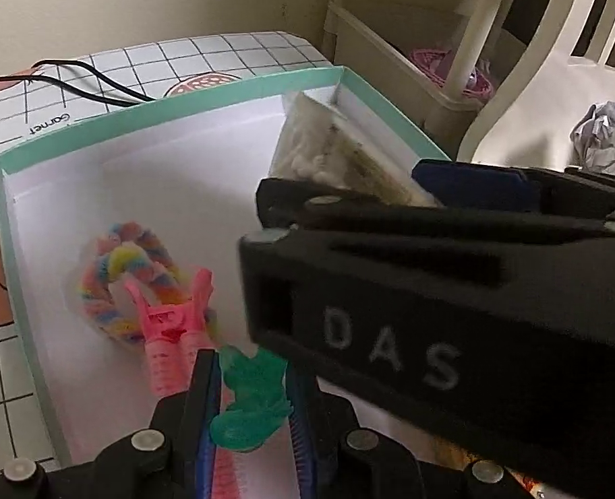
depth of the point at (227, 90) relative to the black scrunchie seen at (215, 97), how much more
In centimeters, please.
I don't see any black scrunchie in this image.

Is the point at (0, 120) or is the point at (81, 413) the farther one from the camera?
the point at (0, 120)

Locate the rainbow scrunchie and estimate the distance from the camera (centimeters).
(129, 266), 14.1 cm

